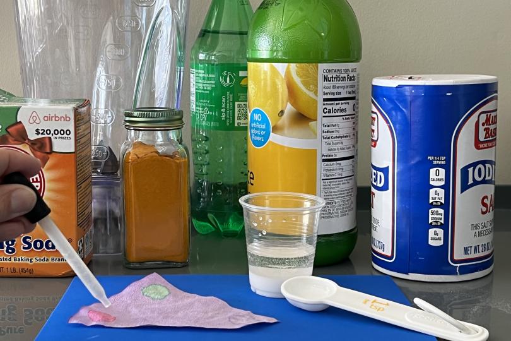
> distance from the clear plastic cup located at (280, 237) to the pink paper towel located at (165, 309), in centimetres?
Roughly 8.8 centimetres.
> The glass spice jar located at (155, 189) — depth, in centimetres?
It's about 69.5 centimetres away.
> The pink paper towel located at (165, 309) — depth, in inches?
Roughly 24.7 inches.
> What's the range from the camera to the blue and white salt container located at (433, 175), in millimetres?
That's 670 millimetres.
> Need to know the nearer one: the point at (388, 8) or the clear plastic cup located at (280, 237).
It's the clear plastic cup located at (280, 237).
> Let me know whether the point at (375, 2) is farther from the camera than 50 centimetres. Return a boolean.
true
